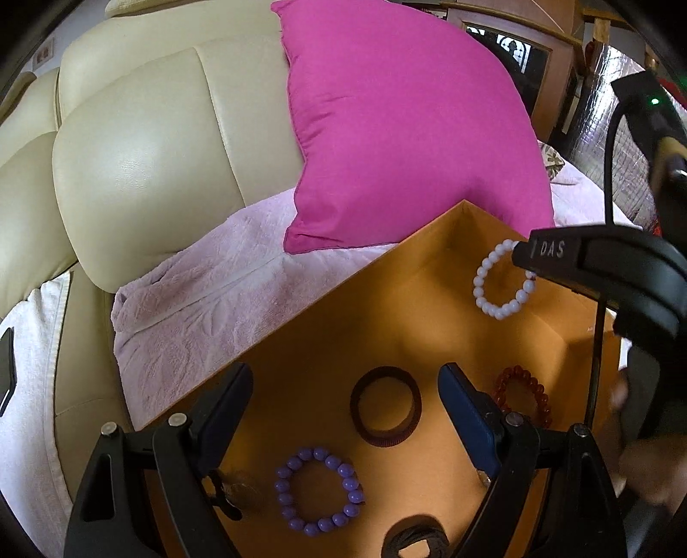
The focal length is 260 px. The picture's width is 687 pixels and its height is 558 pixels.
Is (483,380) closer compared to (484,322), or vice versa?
(483,380)

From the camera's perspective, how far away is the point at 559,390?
0.513 feet

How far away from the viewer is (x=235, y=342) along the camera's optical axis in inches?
7.60

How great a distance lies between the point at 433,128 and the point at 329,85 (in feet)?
0.321

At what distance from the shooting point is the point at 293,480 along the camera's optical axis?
0.414ft

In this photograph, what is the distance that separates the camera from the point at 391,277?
7.51 inches

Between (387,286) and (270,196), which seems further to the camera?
(270,196)

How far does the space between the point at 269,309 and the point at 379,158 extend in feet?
0.497

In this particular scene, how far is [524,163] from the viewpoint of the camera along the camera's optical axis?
0.231 meters

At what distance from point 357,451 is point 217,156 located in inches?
11.39

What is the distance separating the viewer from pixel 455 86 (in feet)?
0.613

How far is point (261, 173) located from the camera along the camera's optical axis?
0.837 feet

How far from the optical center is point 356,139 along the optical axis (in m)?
0.185

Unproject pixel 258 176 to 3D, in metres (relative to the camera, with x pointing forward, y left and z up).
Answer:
(0.255, 0.092, 0.129)

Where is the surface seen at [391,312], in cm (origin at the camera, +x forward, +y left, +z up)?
(20.4, -3.8, -1.4)

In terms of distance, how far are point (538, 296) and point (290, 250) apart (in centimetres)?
24.1

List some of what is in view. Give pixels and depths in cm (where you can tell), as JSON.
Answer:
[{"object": "purple bead bracelet", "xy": [318, 489]}, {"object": "magenta cushion", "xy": [407, 128], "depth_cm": 18.3}, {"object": "white bead bracelet", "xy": [502, 280]}, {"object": "orange tray", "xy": [309, 368], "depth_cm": 17.1}, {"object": "red bead bracelet", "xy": [524, 393]}, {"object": "cream leather sofa", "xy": [138, 141]}]

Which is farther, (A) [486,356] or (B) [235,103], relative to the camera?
(B) [235,103]
